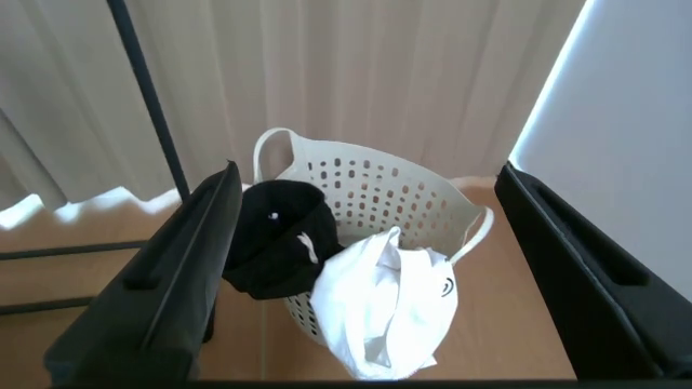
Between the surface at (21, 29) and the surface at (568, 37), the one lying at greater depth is the surface at (568, 37).
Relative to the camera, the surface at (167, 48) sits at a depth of 742 millimeters.
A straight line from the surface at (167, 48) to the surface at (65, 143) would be 417 millimeters long.
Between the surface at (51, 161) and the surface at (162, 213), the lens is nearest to the surface at (51, 161).
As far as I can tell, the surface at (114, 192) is 1084 millimeters from the camera.
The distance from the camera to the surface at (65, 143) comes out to 896 millimeters.
